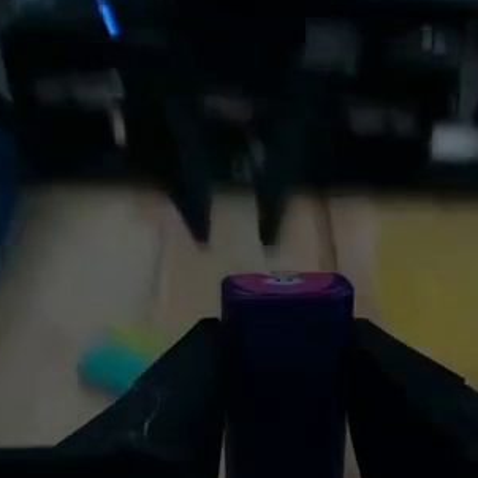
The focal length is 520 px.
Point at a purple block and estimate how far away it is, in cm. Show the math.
Pixel: (288, 385)
Edge pixels: (227, 403), (345, 403)
Size in the image = 345 - 227 = 118 px
Real size ~ 2.1 cm
Depth = focal length * real size / size in the image = 520 * 2.1 / 118 = 9.3 cm
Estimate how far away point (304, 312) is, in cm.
8.7
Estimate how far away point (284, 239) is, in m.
0.48
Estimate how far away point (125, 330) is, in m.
0.35
